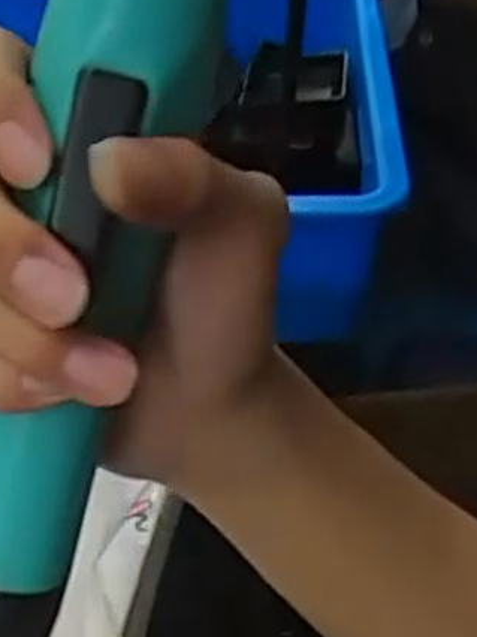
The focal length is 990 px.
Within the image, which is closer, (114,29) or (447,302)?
(114,29)

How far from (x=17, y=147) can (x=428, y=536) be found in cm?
20.1

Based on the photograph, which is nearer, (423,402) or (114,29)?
(114,29)

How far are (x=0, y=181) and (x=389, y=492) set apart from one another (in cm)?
17.7

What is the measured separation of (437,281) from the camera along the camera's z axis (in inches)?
36.40

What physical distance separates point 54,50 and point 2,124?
2.1 cm

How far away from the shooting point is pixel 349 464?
31.3 cm

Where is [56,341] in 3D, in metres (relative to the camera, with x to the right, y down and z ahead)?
(-0.038, 0.005, 0.206)

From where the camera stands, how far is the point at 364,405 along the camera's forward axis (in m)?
0.870

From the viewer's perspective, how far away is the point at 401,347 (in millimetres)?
938

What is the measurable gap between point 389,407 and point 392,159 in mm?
464

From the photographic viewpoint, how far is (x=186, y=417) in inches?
10.22

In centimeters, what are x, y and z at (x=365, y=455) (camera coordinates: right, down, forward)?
(4.0, 4.3, 31.7)

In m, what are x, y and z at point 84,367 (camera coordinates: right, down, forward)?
(-0.033, 0.010, 0.209)

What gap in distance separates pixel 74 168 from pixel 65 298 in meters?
0.029

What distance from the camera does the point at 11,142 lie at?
203 millimetres

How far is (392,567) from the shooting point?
0.324 metres

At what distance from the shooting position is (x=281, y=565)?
314 mm

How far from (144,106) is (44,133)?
0.022 meters

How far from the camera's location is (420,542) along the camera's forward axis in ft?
1.082
